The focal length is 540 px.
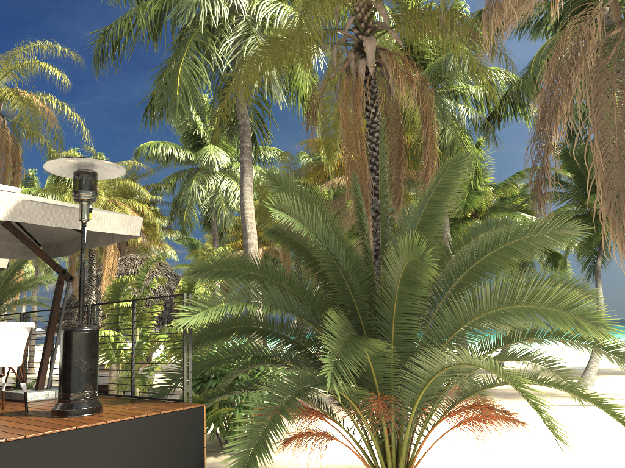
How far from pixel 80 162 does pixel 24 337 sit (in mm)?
1636

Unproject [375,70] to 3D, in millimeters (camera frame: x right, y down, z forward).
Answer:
(1082, -2646, 9362)

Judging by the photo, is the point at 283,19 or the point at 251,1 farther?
the point at 251,1

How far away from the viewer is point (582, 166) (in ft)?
91.7

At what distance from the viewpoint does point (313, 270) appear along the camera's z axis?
7.21 meters

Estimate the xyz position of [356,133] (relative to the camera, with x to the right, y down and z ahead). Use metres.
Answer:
(0.68, -1.41, 8.44)

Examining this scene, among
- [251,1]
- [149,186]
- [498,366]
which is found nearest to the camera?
[498,366]

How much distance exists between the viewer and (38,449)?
12.0 ft

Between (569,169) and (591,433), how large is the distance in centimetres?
1888

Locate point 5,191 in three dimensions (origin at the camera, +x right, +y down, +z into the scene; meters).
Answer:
(-3.24, -0.34, 5.70)

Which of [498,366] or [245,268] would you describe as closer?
[498,366]

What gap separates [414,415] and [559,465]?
17.3 ft

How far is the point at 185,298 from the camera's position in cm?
510

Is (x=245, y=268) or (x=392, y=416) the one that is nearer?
(x=392, y=416)

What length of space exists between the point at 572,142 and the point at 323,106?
1229cm

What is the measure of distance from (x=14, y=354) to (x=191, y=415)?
1.65 m

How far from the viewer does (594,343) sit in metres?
5.70

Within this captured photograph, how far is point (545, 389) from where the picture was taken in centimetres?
2044

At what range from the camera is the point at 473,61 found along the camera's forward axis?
10.5 metres

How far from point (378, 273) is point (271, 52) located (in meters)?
4.19

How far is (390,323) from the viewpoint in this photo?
18.9 ft

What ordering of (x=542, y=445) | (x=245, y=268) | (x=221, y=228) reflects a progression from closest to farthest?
(x=245, y=268)
(x=542, y=445)
(x=221, y=228)

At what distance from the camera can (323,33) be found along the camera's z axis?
1018cm
